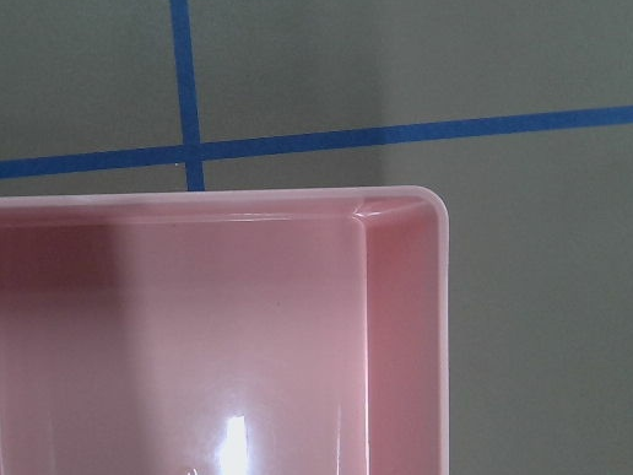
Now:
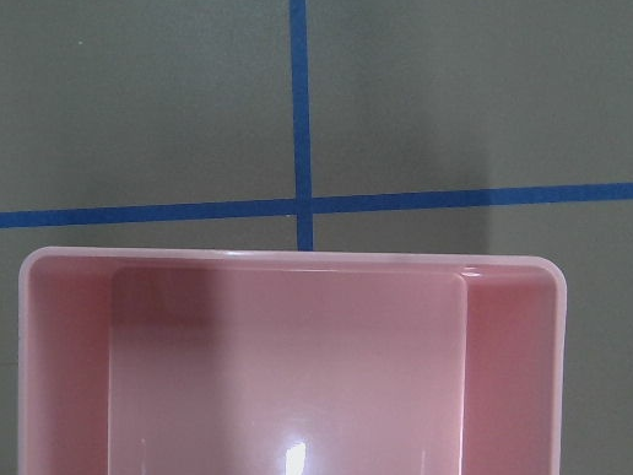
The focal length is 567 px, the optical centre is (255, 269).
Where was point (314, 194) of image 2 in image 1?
[203, 139]
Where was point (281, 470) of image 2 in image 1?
[186, 433]
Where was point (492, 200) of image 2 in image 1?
[388, 139]
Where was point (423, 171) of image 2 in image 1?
[316, 110]
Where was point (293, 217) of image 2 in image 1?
[182, 165]
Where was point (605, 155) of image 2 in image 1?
[498, 87]
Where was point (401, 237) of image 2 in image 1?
[297, 181]
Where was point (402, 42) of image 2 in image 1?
out of view
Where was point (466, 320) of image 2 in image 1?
[367, 265]
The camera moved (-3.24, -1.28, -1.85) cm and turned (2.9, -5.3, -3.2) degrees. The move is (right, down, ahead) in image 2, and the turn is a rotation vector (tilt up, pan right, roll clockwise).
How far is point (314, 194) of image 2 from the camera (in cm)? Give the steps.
In image 1: (203, 139)
Lens distortion: small
Corrected for the turn = (203, 139) rotated by (-2.9, 5.3, 3.2) degrees = (262, 168)
Shift in x = 262 - 314 = -52 px
Pixels from centre = 262 - 255 = 7 px
Depth = (focal length * move right - pixels from centre * move ahead) / shift = (567 * (-3.24) - 7 * (-1.85)) / (-52) = (-1837.08 - (-12.95)) / (-52) = -1824.13 / (-52) = 35.1 cm
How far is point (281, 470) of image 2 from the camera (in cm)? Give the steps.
In image 1: (186, 433)
Lens distortion: small
Corrected for the turn = (186, 433) rotated by (-2.9, 5.3, 3.2) degrees = (228, 460)
Shift in x = 228 - 281 = -53 px
Pixels from centre = 228 - 255 = -27 px
Depth = (focal length * move right - pixels from centre * move ahead) / shift = (567 * (-3.24) - (-27) * (-1.85)) / (-53) = (-1837.08 - 49.95) / (-53) = -1887.03 / (-53) = 35.6 cm
